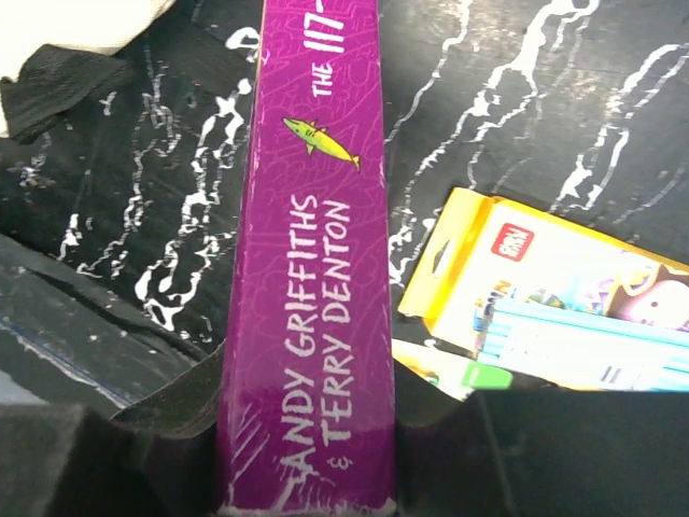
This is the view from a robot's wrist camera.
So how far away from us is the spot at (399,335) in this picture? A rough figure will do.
Roughly 0.31 meters

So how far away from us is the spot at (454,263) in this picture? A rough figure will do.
Roughly 0.28 meters

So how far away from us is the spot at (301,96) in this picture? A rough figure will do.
Roughly 0.08 meters

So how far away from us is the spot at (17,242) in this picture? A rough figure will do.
Roughly 0.33 meters

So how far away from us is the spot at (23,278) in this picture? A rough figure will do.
Roughly 0.35 meters

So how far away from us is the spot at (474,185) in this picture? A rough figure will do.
Roughly 0.27 meters

